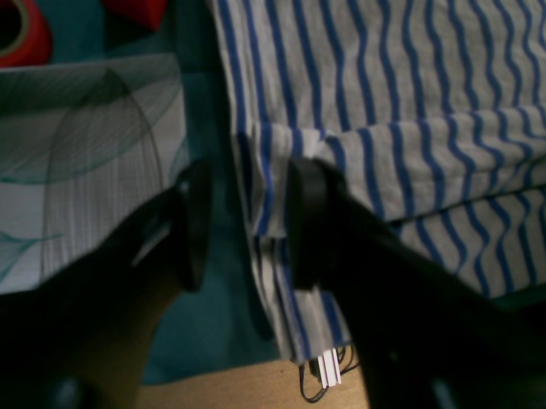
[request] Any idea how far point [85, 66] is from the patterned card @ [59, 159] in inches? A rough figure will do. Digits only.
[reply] 2
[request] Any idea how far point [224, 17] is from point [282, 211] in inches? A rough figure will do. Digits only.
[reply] 5
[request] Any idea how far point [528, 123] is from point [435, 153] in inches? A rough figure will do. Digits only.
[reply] 3
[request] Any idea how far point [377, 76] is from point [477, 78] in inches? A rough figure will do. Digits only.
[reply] 3
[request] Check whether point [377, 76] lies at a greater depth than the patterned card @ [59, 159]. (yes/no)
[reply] Yes.
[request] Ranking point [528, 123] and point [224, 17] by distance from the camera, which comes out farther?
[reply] point [528, 123]
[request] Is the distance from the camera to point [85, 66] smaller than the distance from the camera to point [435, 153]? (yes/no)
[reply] Yes.
